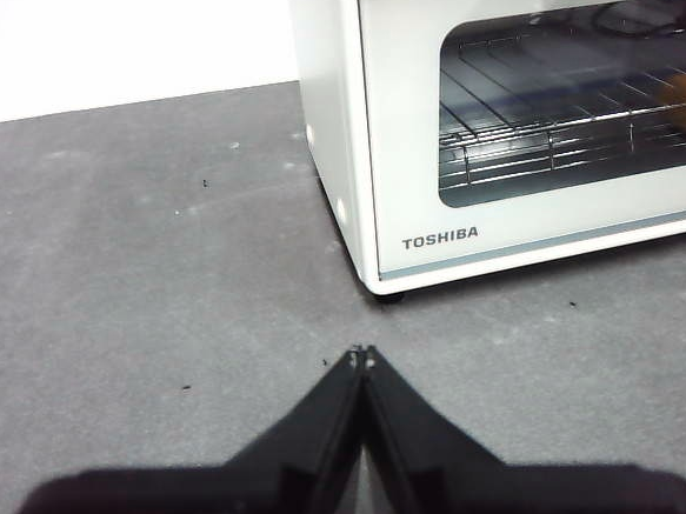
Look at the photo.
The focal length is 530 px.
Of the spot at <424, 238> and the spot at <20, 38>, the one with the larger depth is the spot at <20, 38>.
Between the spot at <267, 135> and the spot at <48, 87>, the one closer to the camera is the spot at <267, 135>.
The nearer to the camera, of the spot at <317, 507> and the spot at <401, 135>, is the spot at <317, 507>.
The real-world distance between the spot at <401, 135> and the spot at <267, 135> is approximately 341 millimeters.
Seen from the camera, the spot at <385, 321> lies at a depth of 301 millimeters.
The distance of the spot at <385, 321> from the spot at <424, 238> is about 60 millimeters.
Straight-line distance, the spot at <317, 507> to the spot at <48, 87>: 724 millimeters.
